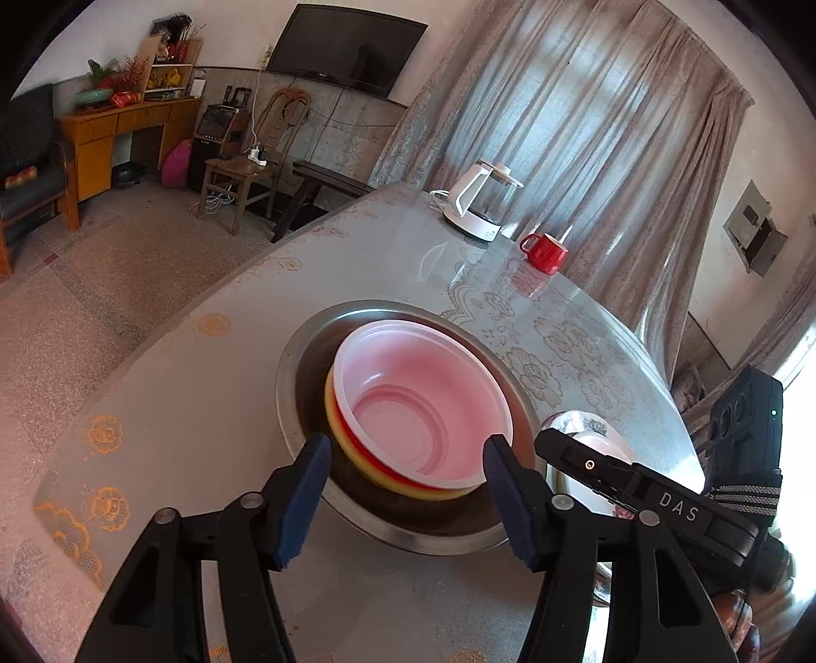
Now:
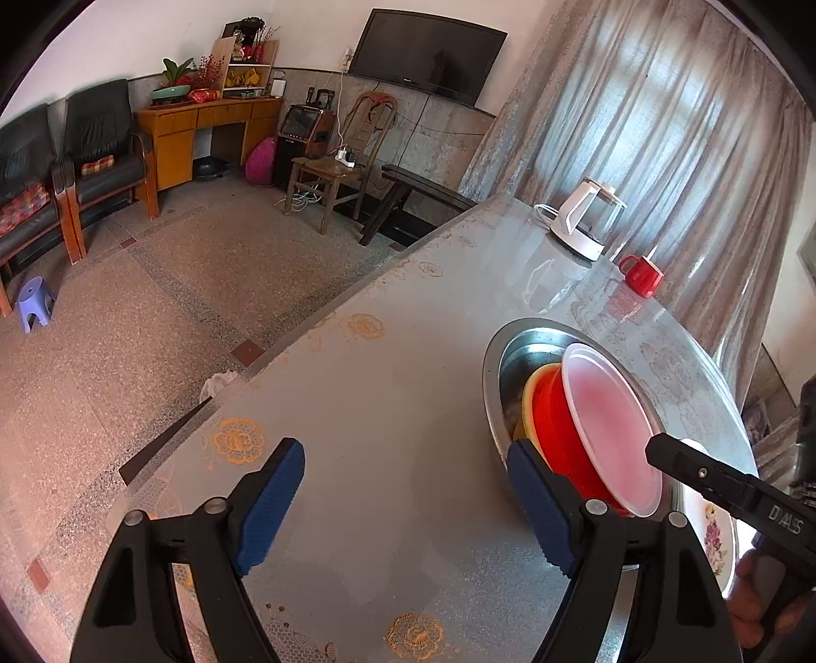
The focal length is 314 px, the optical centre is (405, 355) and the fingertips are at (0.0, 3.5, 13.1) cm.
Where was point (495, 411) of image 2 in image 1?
[286, 401]
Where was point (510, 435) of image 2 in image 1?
[303, 429]
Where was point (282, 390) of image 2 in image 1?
[137, 389]
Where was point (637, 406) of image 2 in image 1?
[490, 381]
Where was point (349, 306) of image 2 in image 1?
[202, 307]
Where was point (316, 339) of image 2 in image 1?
[169, 341]
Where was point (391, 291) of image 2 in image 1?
[244, 290]
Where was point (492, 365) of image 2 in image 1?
[292, 352]
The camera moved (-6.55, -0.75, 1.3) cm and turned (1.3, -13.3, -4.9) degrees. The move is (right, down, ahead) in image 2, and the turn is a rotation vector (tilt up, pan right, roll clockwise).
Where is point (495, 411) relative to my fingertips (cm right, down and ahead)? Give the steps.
Same point in image 1: (286, 401)
Lens distortion: too large to triangulate
Estimated depth ~ 13.7 cm
Right of the camera ~ 4.1 cm
Down from the camera ~ 2.5 cm
From the fingertips = (right, down, depth) - fingertips = (4.1, 2.5, 13.7) - (0.0, 3.5, 13.1) = (4.1, -1.0, 0.6) cm
Between the fingers? maybe
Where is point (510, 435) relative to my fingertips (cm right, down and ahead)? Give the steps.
Same point in image 1: (303, 429)
Lens distortion: too large to triangulate
Estimated depth ~ 15.2 cm
Right of the camera ~ 5.4 cm
Down from the camera ~ 4.1 cm
From the fingertips = (right, down, depth) - fingertips = (5.4, 4.1, 15.2) - (0.0, 3.5, 13.1) = (5.4, 0.6, 2.1) cm
Between the fingers? no
